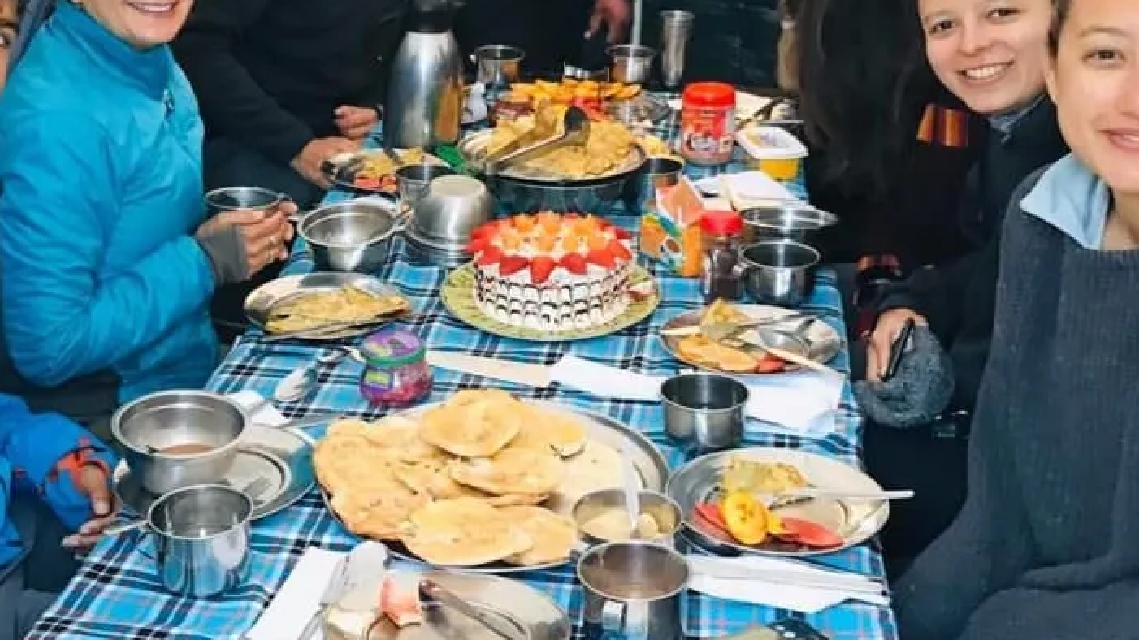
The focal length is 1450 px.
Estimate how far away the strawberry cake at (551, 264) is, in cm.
250.2
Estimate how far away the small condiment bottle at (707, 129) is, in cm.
346.9
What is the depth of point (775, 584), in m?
1.754
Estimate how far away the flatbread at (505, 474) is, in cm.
195.1
